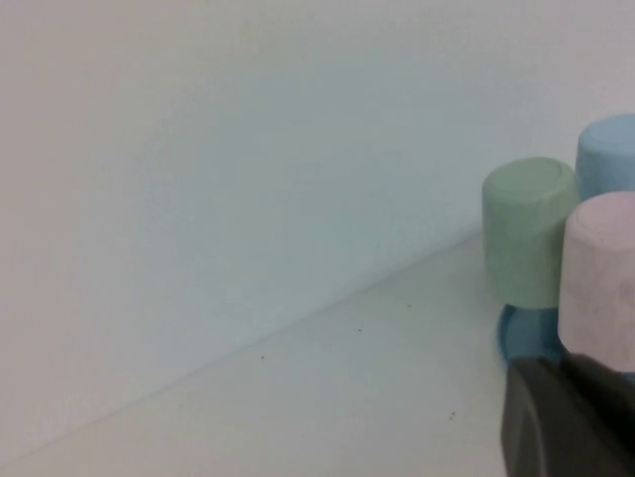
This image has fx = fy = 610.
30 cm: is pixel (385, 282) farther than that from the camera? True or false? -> true
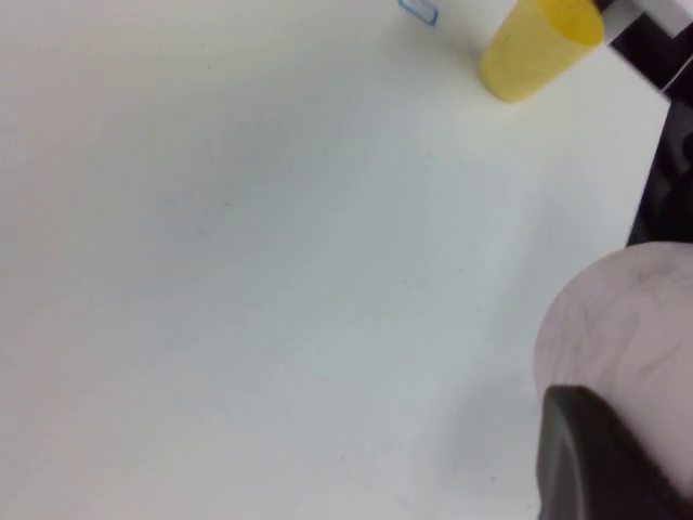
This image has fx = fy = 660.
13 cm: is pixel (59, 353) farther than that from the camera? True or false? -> true
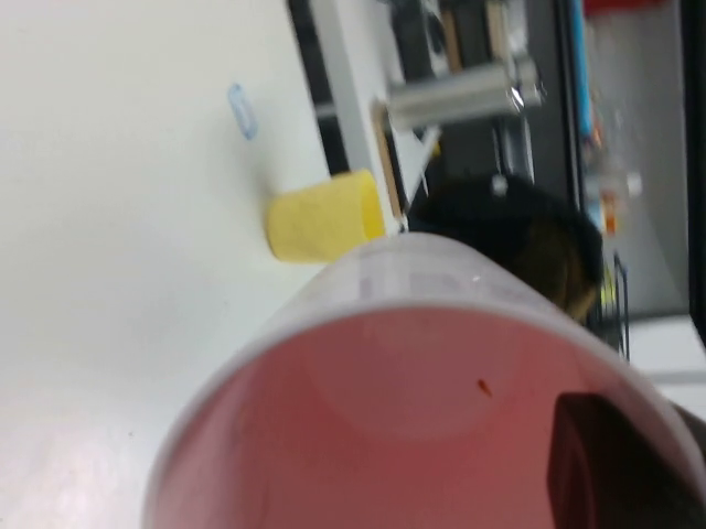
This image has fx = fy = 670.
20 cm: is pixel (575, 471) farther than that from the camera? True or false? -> false
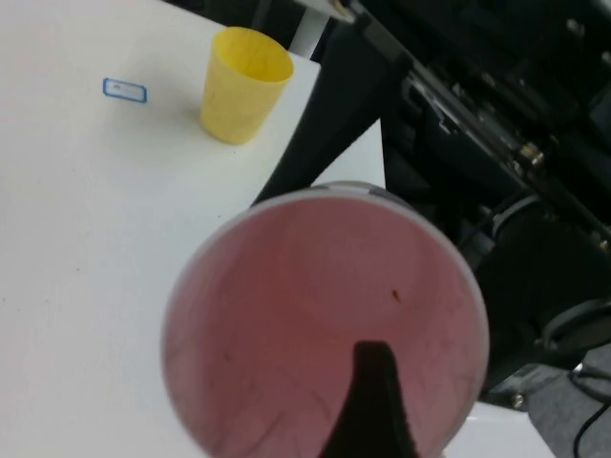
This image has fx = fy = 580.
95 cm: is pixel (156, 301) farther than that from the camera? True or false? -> false
